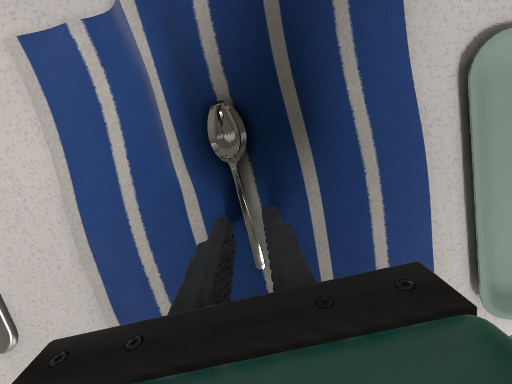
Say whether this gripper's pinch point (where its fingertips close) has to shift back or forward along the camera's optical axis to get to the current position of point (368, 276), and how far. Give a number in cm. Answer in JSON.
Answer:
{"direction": "back", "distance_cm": 11.5}

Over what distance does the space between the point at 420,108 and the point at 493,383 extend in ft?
0.662

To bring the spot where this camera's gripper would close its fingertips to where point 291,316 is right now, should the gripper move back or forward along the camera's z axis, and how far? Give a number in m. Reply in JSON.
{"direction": "back", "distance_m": 0.122}

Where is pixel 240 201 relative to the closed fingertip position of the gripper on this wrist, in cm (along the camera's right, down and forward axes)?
(-0.7, -1.9, 1.0)

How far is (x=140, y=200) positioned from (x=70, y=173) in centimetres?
5.7

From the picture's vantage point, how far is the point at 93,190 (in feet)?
0.659

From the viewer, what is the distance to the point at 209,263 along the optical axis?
0.388 ft

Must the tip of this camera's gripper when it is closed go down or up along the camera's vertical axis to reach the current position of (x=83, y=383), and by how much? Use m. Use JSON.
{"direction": "down", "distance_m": 0.018}

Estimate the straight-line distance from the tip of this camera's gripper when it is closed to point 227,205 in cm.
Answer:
3.1

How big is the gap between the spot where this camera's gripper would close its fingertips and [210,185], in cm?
4.6

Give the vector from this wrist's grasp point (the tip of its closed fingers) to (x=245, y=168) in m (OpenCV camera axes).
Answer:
(-0.003, -0.045, 0.015)

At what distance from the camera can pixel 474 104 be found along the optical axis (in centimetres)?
17.9

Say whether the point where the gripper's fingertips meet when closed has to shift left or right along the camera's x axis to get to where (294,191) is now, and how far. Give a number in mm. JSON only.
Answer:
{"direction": "right", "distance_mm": 37}

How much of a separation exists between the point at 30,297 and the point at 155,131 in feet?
0.611

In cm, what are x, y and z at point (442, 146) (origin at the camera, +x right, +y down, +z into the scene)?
(14.8, -3.6, 19.8)

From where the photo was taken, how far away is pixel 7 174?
0.650ft

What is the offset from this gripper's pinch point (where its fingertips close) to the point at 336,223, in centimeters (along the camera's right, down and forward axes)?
(7.3, 0.0, 2.5)

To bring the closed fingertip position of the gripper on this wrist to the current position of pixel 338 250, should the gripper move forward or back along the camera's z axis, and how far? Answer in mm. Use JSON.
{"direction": "forward", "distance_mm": 30}

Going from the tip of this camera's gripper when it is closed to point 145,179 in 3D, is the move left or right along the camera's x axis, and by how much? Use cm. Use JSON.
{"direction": "left", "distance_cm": 8.3}

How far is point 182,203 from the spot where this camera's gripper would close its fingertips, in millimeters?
60
